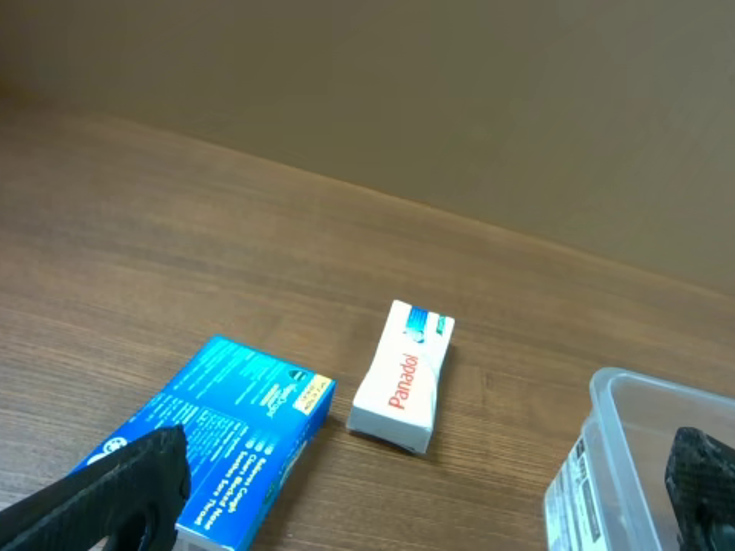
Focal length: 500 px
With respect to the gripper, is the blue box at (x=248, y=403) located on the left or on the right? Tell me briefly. Left for the blue box at (x=248, y=403).
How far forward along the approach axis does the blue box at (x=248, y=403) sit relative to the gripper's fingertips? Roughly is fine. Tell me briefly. It's 5 in.
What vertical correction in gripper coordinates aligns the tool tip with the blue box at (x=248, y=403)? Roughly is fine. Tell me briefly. It's 4 in down in the gripper's frame.
